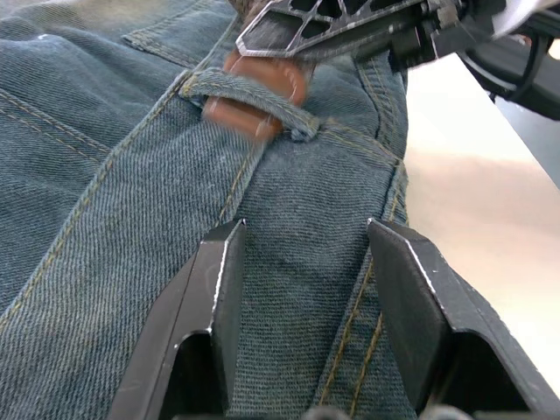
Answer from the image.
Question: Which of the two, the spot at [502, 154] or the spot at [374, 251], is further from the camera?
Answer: the spot at [502, 154]

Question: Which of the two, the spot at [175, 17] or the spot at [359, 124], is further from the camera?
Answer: the spot at [175, 17]

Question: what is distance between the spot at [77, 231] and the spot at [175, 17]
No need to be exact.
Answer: 0.14 m

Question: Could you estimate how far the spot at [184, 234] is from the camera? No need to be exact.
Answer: 0.10 m

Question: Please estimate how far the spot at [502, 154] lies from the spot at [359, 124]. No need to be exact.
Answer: 0.12 m

